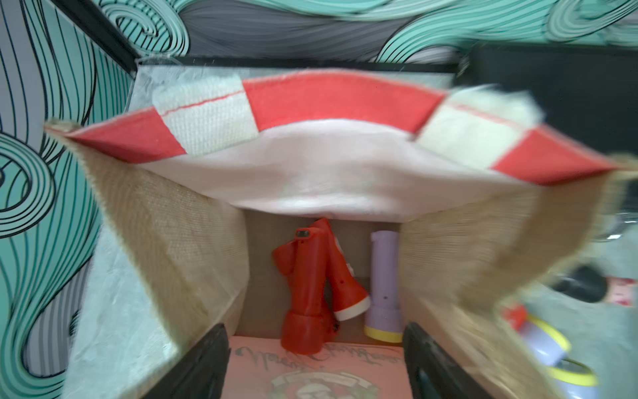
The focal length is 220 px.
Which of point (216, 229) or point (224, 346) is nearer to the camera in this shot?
point (224, 346)

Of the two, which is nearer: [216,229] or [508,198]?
[508,198]

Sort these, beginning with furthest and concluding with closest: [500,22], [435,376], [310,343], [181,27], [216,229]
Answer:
1. [181,27]
2. [500,22]
3. [310,343]
4. [216,229]
5. [435,376]

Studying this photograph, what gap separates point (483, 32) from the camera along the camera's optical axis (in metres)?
0.341

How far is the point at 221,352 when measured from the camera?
0.284ft

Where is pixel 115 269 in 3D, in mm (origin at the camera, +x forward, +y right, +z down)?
(327, -292, 90)

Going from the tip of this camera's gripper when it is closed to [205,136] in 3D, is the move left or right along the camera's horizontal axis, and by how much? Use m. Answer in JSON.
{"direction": "left", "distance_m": 0.055}

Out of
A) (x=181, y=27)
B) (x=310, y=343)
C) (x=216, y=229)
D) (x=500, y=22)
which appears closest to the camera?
(x=216, y=229)

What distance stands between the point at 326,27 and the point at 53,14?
1.230ft

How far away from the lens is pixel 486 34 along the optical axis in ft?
1.126

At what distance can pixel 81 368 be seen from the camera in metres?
0.298

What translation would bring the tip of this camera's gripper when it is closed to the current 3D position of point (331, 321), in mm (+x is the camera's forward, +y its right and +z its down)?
(171, 20, 81)

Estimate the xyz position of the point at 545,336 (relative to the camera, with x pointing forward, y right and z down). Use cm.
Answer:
(25.7, 26.6, 14.3)

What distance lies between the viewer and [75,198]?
1.092 ft

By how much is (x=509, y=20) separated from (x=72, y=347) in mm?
770

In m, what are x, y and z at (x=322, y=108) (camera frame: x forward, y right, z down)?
(0.114, 0.004, -0.045)

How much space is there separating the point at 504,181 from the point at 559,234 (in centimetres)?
3.2

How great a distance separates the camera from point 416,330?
8.5 centimetres

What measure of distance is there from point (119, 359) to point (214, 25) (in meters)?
0.480

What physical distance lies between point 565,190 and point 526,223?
0.067ft

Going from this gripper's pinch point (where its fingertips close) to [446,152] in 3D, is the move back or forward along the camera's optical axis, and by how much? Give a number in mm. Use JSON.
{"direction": "forward", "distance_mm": 23}

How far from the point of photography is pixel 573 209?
99mm

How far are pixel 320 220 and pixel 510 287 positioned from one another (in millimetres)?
207

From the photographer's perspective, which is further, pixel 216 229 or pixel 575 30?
pixel 575 30

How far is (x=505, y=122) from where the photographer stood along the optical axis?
0.097m

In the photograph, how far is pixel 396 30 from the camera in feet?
1.132

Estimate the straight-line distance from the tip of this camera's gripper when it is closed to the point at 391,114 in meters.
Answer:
0.101
